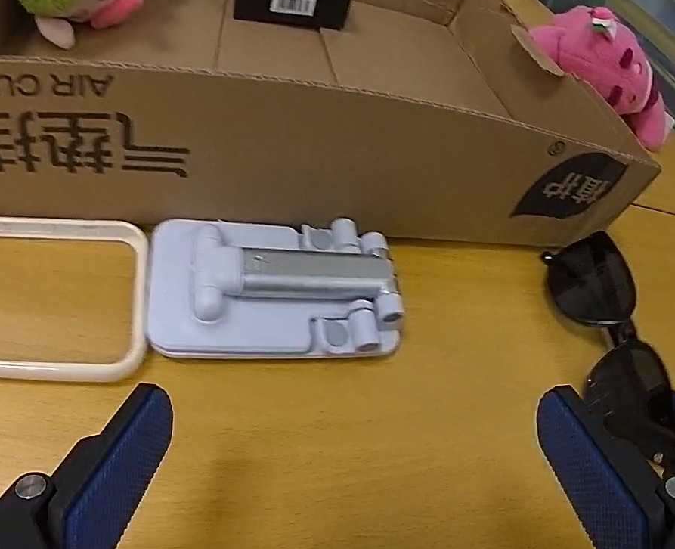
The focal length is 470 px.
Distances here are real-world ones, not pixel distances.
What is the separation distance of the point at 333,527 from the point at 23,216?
187mm

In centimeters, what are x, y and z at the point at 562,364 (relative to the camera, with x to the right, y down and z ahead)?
(12.4, 5.1, 23.3)

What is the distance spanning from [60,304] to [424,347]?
164 mm

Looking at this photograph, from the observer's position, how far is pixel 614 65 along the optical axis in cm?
42.8

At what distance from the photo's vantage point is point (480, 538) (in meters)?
0.164

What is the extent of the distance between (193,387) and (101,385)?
0.037 m

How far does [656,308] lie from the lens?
0.294 m

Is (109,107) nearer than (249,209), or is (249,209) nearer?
(109,107)

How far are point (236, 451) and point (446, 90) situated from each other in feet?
1.077

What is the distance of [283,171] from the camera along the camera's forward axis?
0.627 feet

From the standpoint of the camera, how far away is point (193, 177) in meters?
0.184

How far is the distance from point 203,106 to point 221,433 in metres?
0.121

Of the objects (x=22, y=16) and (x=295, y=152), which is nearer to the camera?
(x=295, y=152)

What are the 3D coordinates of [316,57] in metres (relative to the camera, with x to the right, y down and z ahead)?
(-0.018, -0.169, 0.335)

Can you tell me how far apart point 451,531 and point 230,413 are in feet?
0.328

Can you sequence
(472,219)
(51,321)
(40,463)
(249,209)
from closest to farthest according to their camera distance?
(40,463)
(51,321)
(249,209)
(472,219)

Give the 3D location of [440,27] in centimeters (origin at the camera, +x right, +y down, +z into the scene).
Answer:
(11.4, -27.8, 46.2)

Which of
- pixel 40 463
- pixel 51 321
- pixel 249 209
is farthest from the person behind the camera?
pixel 249 209

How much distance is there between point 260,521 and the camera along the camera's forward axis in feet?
0.485

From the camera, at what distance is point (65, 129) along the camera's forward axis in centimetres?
14.9

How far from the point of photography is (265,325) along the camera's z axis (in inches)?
7.19

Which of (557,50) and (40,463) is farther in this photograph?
(557,50)

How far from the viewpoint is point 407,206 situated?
0.223 metres
